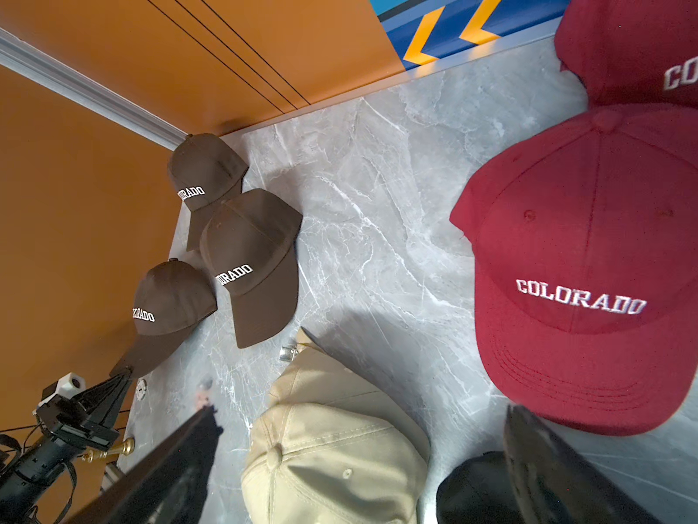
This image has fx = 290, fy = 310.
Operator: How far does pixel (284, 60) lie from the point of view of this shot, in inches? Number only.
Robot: 18.8
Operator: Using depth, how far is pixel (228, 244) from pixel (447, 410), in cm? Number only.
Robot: 34.5
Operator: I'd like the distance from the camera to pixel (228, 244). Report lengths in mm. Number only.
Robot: 427
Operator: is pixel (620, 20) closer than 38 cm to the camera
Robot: Yep.
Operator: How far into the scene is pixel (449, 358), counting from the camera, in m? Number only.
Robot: 0.317
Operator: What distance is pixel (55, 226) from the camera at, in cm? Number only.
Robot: 60.4
